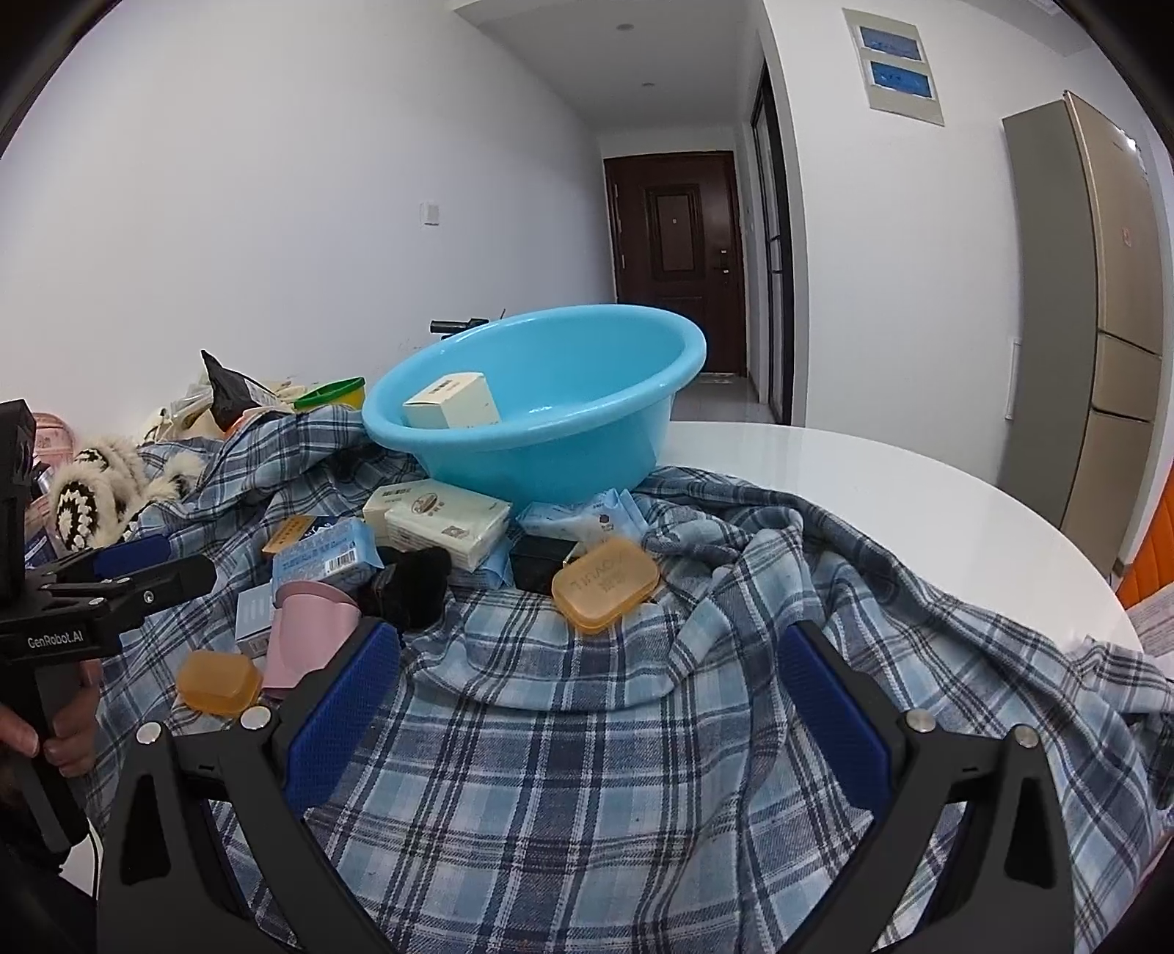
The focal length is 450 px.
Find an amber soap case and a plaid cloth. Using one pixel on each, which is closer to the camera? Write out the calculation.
Amber soap case: at (604, 583), depth ≈ 25.5 cm
Plaid cloth: at (587, 770), depth ≈ 17.0 cm
Depths: 17.0 < 25.5
Closer: plaid cloth
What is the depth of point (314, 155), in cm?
75.2
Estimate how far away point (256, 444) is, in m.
0.344
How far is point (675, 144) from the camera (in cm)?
318.3
